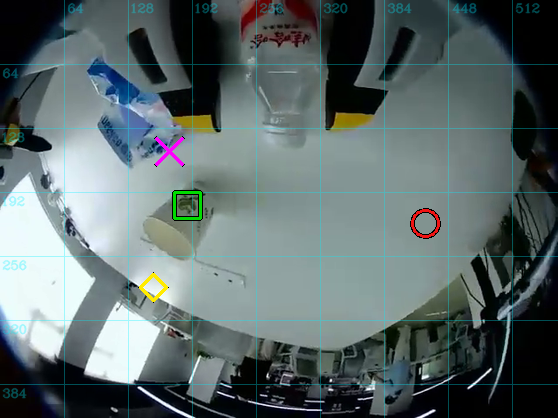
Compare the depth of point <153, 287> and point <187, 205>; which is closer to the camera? Point <187, 205>
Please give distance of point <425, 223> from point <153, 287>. 0.946 metres
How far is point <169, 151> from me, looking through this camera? 0.199 metres
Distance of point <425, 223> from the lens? 0.178 metres
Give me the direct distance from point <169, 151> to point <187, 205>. 0.081 metres
